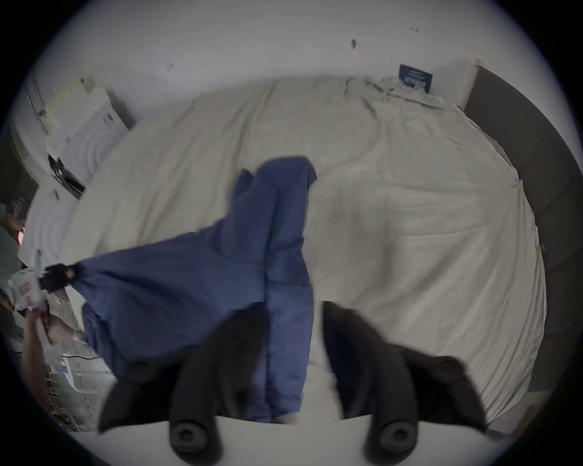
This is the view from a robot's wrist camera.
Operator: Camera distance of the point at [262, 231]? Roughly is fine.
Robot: It's 22 centimetres away.
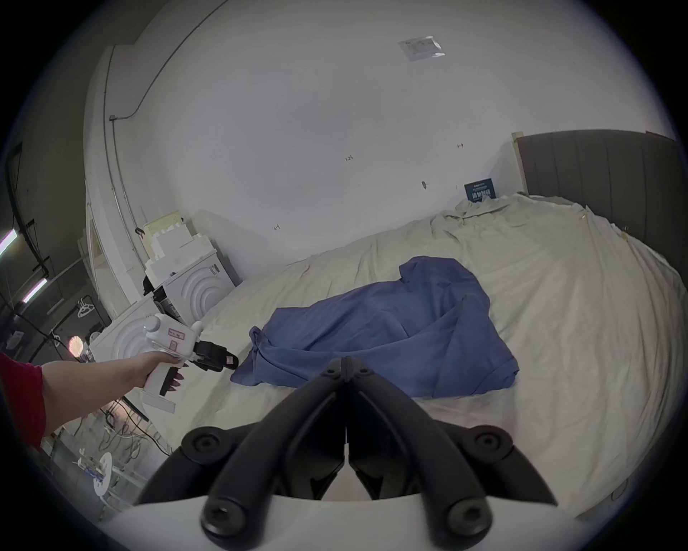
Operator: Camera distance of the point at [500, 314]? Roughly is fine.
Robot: It's 30 centimetres away.
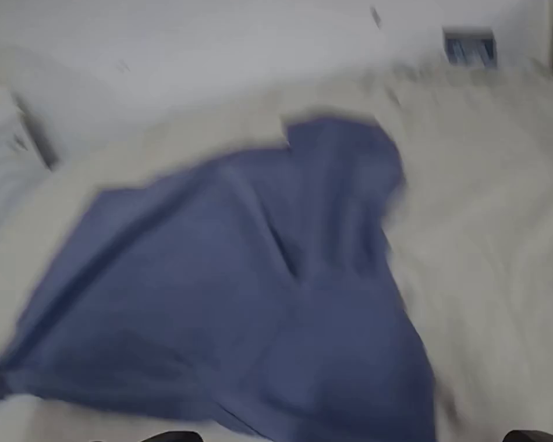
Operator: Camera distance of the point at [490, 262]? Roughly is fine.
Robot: It's 27 centimetres away.
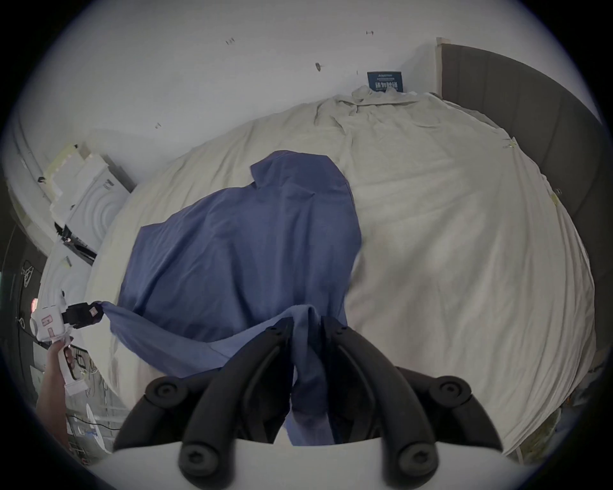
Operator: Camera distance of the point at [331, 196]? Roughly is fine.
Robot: It's 27 centimetres away.
